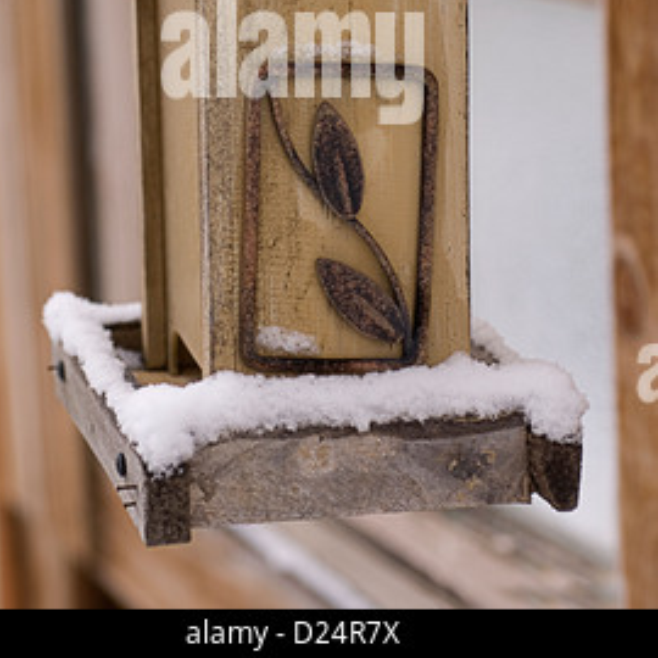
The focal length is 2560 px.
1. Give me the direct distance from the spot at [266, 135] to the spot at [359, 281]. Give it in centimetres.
6.6 centimeters
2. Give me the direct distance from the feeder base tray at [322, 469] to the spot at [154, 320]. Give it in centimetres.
15.3 centimeters
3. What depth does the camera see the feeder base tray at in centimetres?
93.5 centimeters
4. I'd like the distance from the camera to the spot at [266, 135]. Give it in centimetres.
95.5 centimeters
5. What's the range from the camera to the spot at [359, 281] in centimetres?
96.2 centimeters
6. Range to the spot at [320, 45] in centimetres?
95.1 centimeters
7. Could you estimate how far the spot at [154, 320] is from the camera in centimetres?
106.6 centimeters
